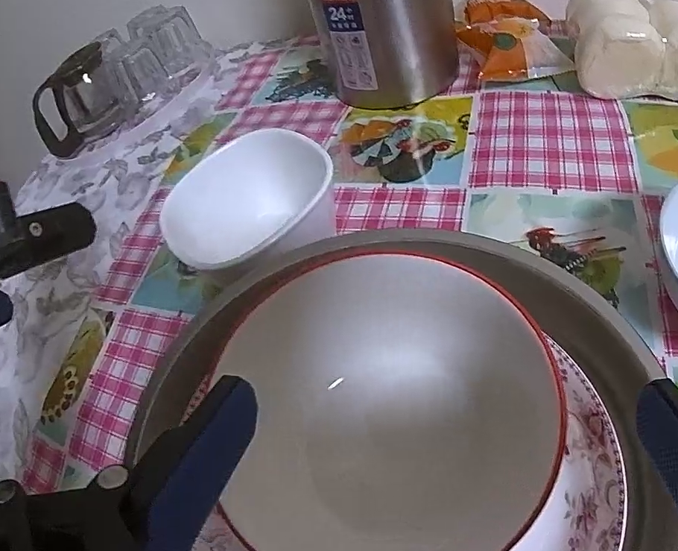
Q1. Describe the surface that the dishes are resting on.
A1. Table with a patterned, checkered cloth

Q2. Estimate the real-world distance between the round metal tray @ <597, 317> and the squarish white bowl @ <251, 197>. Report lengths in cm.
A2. 25.1 cm

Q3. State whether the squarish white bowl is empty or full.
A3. Empty

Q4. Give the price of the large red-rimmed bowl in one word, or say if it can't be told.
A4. Unknown

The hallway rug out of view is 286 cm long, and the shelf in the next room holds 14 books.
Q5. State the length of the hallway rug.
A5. The hallway rug is 286 cm long.

